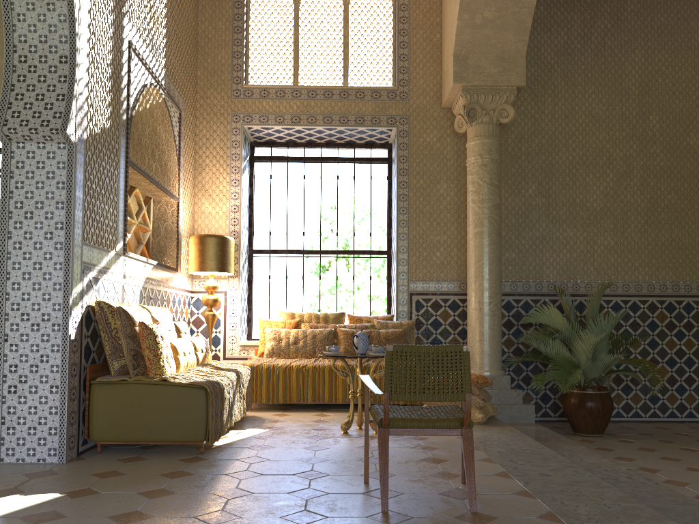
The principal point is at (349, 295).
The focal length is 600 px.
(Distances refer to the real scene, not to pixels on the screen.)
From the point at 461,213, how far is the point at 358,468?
649 cm

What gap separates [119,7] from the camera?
23.5 feet

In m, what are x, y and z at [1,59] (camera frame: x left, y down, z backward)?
(6.33, -4.31, -11.00)

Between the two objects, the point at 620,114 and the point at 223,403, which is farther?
the point at 620,114

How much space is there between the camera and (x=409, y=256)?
10955 millimetres

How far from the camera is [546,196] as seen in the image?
436 inches

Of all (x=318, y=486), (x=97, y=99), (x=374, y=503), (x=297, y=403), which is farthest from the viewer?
(x=297, y=403)

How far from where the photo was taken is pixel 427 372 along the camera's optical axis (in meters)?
4.45

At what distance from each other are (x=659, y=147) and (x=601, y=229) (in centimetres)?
190

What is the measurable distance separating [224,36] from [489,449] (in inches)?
344

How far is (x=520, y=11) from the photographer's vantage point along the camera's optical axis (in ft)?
31.5

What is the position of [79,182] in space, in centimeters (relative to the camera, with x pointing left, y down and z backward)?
(272, -114, -609)

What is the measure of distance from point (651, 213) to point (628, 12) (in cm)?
378

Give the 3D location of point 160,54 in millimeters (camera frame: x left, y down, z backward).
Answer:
(2753, -3515, -8817)

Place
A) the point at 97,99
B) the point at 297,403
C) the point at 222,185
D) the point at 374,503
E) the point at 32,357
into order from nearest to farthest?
1. the point at 374,503
2. the point at 32,357
3. the point at 97,99
4. the point at 297,403
5. the point at 222,185

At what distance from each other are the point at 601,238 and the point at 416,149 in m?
3.76

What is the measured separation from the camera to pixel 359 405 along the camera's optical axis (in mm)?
7743

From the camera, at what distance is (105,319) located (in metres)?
6.45

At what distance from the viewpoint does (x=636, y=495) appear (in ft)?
18.0

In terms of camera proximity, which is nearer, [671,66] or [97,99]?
[97,99]

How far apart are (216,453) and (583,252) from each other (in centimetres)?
776

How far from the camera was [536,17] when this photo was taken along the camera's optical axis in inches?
442

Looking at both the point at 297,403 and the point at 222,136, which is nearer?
the point at 297,403
